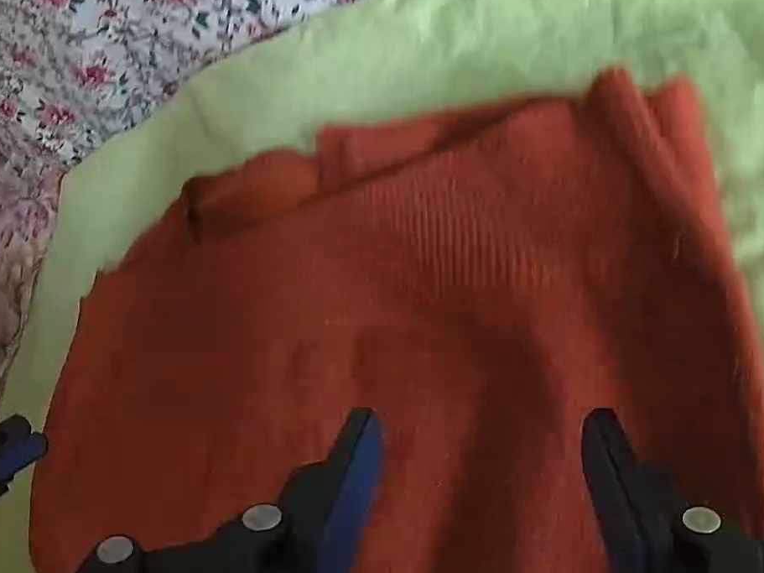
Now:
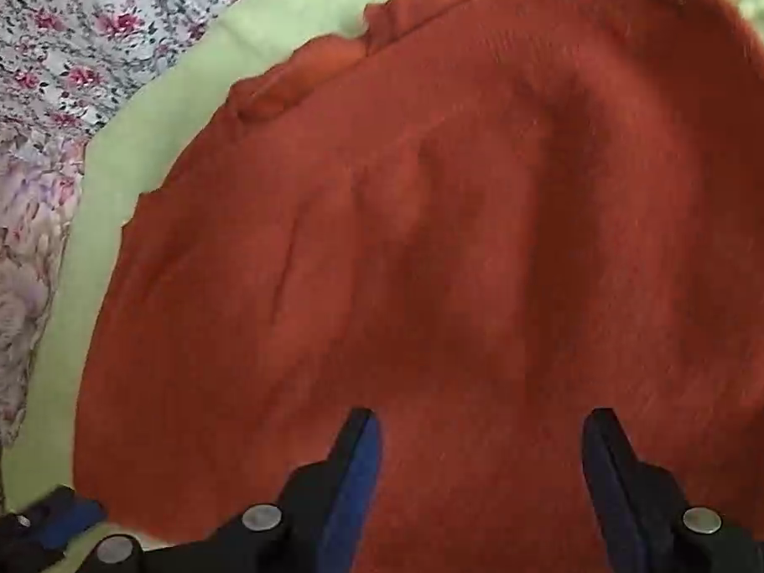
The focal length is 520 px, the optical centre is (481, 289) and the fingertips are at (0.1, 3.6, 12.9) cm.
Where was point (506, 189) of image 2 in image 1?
[437, 444]
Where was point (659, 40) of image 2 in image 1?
[635, 296]
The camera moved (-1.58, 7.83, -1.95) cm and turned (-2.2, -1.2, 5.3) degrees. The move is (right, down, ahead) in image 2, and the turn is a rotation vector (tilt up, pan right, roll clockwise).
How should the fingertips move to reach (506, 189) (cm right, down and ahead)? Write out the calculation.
Match in image 1: (437, 444)
Lens distortion: small
Without the rotation = (437, 444) rotated by (2.2, 1.2, -5.3) degrees = (462, 425)
Parallax in y = 425 − 189 = 236 px
Pixels from centre = 425 − 289 = 136 px
Depth = (focal length × move down − pixels from centre × move ahead) ÷ parallax = (520 × 7.83 − 136 × (-1.95)) ÷ 236 = (4071.6 − (-265.2)) ÷ 236 = 4336.8 ÷ 236 = 18.4 cm
Right of the camera = (x − centre x) × depth ÷ focal length = (506 − 481) × 18.4 ÷ 520 = 0.9 cm
Down from the camera = (y − centre y) × depth ÷ focal length = (189 − 289) × 18.4 ÷ 520 = -3.5 cm
Offset = (right, down, depth) − fingertips = (0.9, -3.5, 18.4) − (0.1, 3.6, 12.9) = (0.8, -7.1, 5.5) cm
Is that point where the fingertips would close? no
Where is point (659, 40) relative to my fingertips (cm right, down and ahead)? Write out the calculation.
Match in image 1: (635, 296)
Lens distortion: too large to triangulate
Depth ≈ 15.8 cm
Right of the camera ≈ 6.2 cm
Down from the camera ≈ -8.6 cm
Offset = (right, down, depth) − fingertips = (6.2, -8.6, 15.8) − (0.1, 3.6, 12.9) = (6.1, -12.2, 2.9) cm
Is that point where the fingertips would close? no
